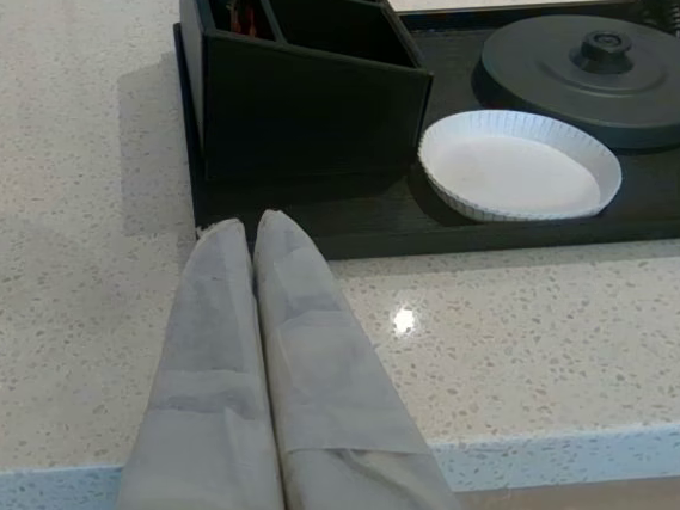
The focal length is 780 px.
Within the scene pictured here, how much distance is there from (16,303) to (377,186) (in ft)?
0.67

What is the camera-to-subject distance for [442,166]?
18.15 inches

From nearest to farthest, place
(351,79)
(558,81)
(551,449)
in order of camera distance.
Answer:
(551,449), (351,79), (558,81)

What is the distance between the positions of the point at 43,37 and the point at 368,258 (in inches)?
13.01

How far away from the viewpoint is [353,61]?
1.324 feet

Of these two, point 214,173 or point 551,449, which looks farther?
point 214,173

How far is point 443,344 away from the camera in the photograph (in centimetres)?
36.8

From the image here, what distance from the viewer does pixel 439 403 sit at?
0.34m

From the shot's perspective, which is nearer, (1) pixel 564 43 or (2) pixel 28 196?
(2) pixel 28 196

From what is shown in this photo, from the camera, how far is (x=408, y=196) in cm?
43.9

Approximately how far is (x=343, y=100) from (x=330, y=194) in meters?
0.05

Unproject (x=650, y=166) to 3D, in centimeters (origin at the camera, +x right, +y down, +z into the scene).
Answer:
(17.1, -4.9, 48.7)

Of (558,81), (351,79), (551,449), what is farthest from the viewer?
(558,81)

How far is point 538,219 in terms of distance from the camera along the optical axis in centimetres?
41.7

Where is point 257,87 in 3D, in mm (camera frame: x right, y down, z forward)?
(-43, -85, 400)

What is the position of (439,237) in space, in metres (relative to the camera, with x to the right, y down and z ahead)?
(0.047, -0.008, 0.402)

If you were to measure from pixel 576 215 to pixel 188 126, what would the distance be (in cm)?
22.0

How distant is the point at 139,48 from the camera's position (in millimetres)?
563

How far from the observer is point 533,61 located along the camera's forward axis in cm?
53.9

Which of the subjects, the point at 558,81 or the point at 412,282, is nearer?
the point at 412,282

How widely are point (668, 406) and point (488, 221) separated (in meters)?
0.12

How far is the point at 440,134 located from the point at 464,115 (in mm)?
24

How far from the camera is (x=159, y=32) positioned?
586mm
